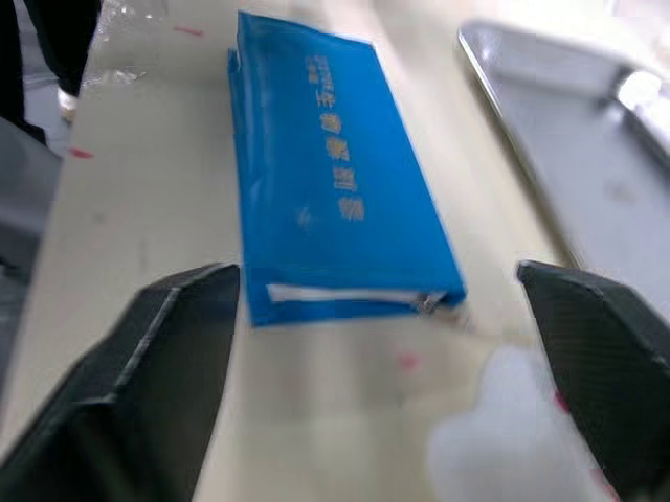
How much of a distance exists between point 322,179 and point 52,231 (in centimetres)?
10.0

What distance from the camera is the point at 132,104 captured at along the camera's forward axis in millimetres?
194

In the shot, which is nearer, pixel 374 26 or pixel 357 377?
pixel 357 377

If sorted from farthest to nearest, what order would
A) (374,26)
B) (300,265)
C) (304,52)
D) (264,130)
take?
(374,26), (304,52), (264,130), (300,265)

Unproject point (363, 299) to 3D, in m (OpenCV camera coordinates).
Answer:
(0.011, 0.020, 0.162)

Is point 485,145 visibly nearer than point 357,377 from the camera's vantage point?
No

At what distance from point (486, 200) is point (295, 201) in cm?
11.9

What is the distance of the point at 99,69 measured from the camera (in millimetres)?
199

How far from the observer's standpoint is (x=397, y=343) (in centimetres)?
16.2

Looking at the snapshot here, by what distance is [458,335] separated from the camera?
172mm

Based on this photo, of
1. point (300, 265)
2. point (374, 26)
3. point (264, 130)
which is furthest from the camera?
point (374, 26)

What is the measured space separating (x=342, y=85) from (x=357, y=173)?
0.209ft

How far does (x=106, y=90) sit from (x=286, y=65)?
0.09 metres

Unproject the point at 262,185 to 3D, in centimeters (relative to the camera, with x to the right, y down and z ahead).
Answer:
(-2.7, -2.4, 15.3)

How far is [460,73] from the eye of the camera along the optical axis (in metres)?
0.29

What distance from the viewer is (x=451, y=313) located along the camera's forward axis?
0.581 ft

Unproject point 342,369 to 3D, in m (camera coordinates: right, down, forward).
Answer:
(0.003, 0.044, 0.149)

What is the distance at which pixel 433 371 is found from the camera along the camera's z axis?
160 millimetres

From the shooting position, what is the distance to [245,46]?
0.21 m

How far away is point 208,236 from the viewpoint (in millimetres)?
163

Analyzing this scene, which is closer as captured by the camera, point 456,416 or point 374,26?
point 456,416

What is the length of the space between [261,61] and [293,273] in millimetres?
120

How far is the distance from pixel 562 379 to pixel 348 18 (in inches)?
11.15
